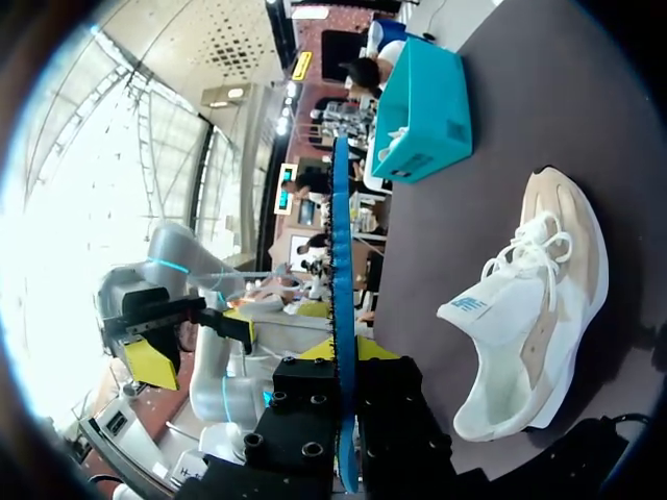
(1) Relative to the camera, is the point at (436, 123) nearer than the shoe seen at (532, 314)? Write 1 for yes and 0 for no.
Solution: 0
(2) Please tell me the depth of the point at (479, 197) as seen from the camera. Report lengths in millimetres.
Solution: 333 millimetres
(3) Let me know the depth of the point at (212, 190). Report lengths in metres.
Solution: 5.186 metres
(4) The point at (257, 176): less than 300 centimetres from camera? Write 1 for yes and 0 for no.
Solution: 0
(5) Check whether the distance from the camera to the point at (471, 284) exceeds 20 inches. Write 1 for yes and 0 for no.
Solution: 0
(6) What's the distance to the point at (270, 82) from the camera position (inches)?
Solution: 180.1 inches
